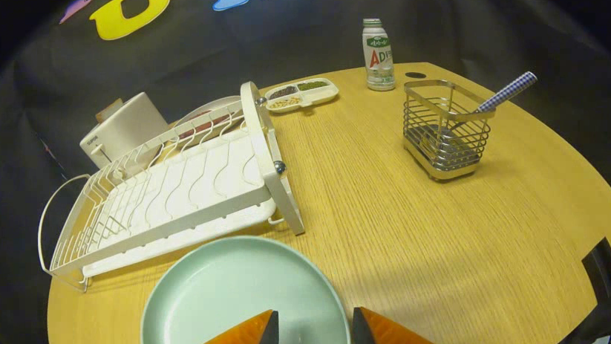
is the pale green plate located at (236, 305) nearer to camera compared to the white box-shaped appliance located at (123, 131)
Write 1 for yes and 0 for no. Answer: 1
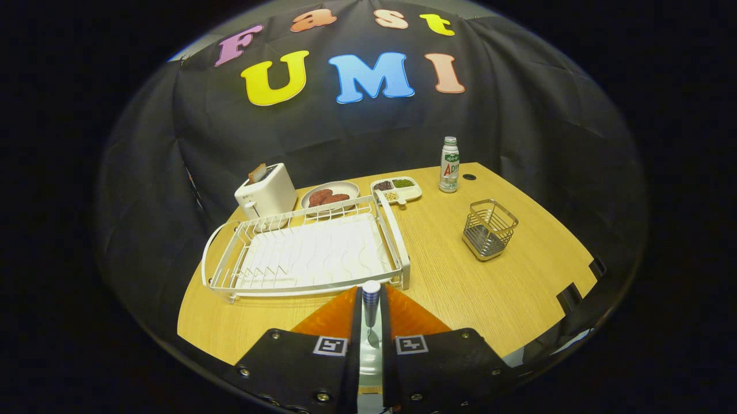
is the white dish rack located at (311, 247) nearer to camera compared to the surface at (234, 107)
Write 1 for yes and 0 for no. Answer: 1
